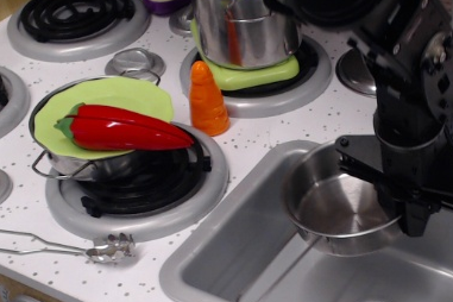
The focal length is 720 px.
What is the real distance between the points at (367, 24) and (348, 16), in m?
0.01
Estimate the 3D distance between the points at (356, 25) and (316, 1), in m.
0.02
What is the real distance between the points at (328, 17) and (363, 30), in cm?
1.5
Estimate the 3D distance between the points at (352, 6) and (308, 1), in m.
0.02
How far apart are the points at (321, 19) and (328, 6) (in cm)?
2.0
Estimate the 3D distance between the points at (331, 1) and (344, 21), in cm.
2.6
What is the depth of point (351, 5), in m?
0.26
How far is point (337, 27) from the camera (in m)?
0.28
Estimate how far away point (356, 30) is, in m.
0.27
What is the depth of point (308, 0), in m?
0.26
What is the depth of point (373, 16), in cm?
26.9
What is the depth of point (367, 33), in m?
0.28
